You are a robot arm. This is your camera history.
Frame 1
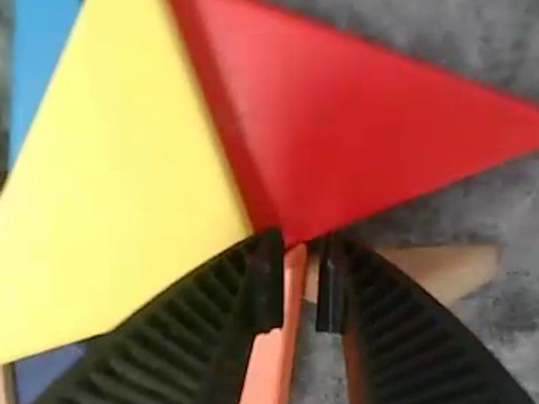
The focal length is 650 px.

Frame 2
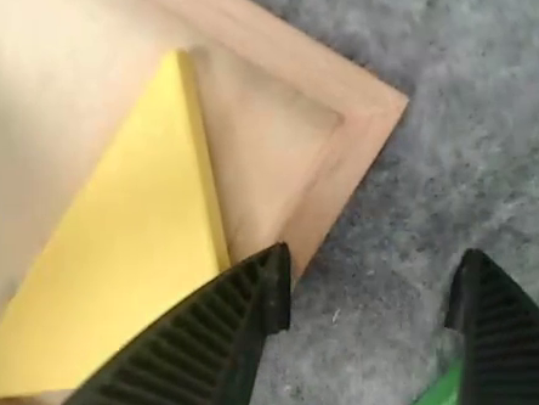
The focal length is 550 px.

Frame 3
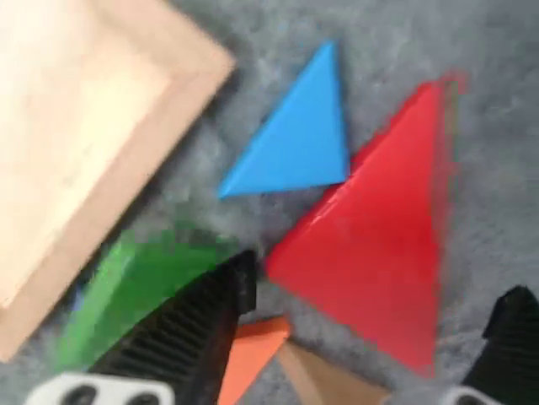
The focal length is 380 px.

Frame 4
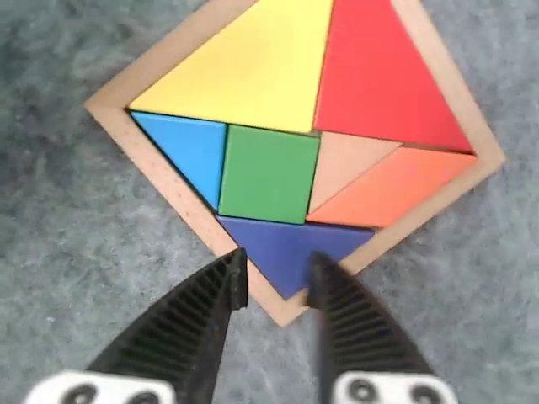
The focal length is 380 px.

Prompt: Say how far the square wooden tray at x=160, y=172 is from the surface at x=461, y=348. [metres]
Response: 0.170 m

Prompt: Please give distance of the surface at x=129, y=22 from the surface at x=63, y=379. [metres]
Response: 0.122 m

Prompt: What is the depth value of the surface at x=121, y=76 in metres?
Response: 0.138 m

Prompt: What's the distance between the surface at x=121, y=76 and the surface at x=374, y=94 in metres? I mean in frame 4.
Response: 0.094 m

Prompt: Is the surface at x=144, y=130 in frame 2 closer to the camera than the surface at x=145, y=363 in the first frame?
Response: no

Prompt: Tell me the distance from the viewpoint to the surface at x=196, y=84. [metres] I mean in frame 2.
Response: 0.122 m

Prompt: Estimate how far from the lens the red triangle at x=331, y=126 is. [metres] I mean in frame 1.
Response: 0.124 m

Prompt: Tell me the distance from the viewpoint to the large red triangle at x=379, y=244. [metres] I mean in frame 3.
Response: 0.109 m

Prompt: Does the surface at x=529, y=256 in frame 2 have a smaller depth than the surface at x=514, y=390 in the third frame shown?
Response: no

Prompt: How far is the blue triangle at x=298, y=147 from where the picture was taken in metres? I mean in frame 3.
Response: 0.094 m

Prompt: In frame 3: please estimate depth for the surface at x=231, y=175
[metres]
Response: 0.100 m

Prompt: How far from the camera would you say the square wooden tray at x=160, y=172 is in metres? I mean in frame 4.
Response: 0.149 m

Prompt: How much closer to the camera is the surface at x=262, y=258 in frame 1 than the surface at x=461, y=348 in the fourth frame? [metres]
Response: 0.079 m

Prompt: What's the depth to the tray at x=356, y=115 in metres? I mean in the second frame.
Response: 0.117 m

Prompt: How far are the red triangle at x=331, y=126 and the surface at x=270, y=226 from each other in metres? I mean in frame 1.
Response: 0.023 m

